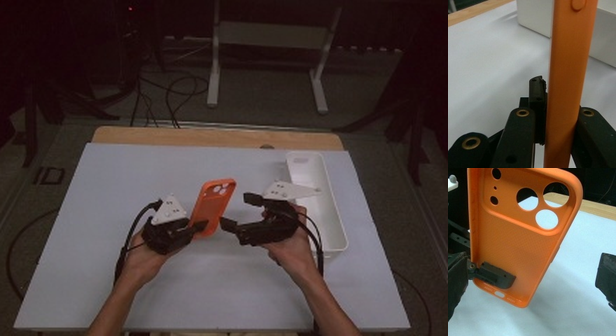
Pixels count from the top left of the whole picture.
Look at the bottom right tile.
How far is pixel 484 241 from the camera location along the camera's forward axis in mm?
150

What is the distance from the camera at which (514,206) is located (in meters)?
0.111

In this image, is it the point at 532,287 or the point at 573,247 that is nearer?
the point at 532,287

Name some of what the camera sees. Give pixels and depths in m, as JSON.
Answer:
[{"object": "case", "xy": [519, 238], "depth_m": 0.129}]

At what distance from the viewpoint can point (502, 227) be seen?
128 millimetres

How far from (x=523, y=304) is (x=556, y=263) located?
15.5 centimetres

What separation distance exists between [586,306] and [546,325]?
7.2 centimetres

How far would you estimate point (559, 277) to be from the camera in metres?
0.298

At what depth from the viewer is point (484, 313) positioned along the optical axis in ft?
0.866

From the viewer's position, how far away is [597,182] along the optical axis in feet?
4.880

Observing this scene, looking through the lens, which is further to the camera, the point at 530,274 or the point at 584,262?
the point at 584,262

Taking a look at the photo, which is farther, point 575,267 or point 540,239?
point 575,267

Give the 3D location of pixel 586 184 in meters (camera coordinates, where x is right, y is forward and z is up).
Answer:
(0.529, 1.553, 0.667)

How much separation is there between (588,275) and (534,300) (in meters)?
0.110

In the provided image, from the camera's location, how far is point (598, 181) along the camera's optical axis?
147.6cm

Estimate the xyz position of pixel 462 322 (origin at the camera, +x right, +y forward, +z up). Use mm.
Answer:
(-121, 255, -125)

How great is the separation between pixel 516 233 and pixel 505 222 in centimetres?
1.3

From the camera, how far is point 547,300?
0.872 ft
